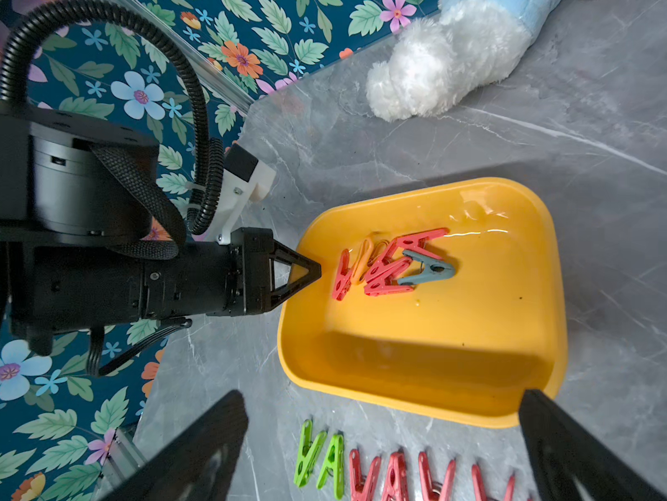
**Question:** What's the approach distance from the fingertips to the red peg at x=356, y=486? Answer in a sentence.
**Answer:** Along where the gripper points, the separation between its tips and the red peg at x=356, y=486 is 8.0 centimeters.

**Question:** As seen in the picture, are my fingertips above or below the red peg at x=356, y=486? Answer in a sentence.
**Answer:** The fingertips appear above the red peg at x=356, y=486 in the picture.

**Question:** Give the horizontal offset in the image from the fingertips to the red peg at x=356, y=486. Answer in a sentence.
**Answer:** The lateral move that lines the hand up with the red peg at x=356, y=486 is 1.7 centimeters left.

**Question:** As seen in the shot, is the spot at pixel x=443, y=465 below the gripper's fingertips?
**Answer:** Yes.

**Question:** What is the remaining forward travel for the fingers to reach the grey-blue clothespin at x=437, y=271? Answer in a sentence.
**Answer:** Only counting the approach direction, the grey-blue clothespin at x=437, y=271 is forward of the fingertip plane by 17.5 centimeters.

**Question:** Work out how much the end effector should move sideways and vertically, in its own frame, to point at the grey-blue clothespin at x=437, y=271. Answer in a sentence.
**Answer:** The alignment correction needed for the grey-blue clothespin at x=437, y=271 in the end effector's frame is 6.1 centimeters right and 5.6 centimeters down.

